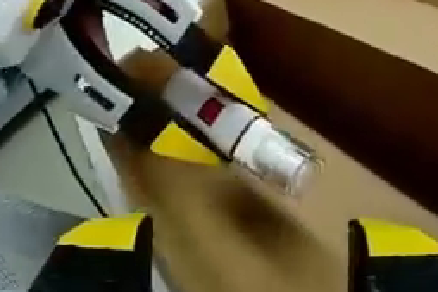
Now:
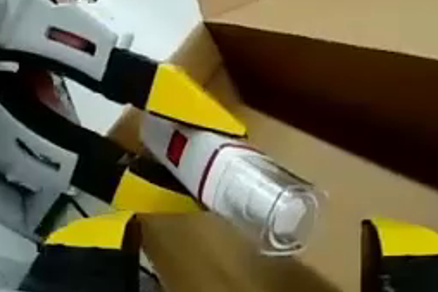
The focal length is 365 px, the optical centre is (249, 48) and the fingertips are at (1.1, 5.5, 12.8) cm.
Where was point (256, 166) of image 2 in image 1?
[284, 138]
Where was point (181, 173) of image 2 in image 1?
[213, 133]
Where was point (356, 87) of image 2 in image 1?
[365, 86]
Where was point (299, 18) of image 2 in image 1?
[317, 7]
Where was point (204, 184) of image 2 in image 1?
[236, 146]
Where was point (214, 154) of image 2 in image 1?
[249, 124]
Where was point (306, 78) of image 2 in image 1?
[313, 65]
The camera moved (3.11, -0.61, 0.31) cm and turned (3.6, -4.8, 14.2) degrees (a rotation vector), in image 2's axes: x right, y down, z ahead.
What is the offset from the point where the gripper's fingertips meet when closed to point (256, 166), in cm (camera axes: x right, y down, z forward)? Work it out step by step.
Match in image 1: (284, 138)
Lens distortion: small
Without the rotation = (284, 138) rotated by (-3.6, 4.8, -14.2) degrees = (340, 148)
Parallax in x = 340 - 256 = 84 px
Pixels from centre = 340 - 249 = 91 px
Depth = (focal length · move right - pixels from centre · move ahead) / parallax = (365 · 3.11 - 91 · 0.31) / 84 = (1135.15 - 28.21) / 84 = 1106.94 / 84 = 13.2 cm
Right of the camera = (x - centre x) · depth / focal length = (256 - 249) · 13.2 / 365 = 0.3 cm
Down from the camera = (y - centre y) · depth / focal length = (166 - 48) · 13.2 / 365 = 4.3 cm
Offset = (right, down, depth) - fingertips = (0.3, 4.3, 13.2) - (1.1, 5.5, 12.8) = (-0.8, -1.2, 0.4) cm
Is that point where the fingertips would close? maybe
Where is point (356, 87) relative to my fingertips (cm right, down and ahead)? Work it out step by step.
Match in image 1: (365, 86)
Lens distortion: small
Without the rotation = (365, 86) rotated by (-3.6, 4.8, -14.2) degrees = (409, 76)
Parallax in x = 409 - 356 = 53 px
Pixels from centre = 409 - 249 = 160 px
Depth = (focal length · move right - pixels from centre · move ahead) / parallax = (365 · 3.11 - 160 · 0.31) / 53 = (1135.15 - 49.6) / 53 = 1085.55 / 53 = 20.5 cm
Right of the camera ≈ 6.2 cm
Down from the camera ≈ 2.2 cm
Offset = (right, down, depth) - fingertips = (6.2, 2.2, 20.5) - (1.1, 5.5, 12.8) = (5.1, -3.3, 7.7) cm
Is that point where the fingertips would close? no
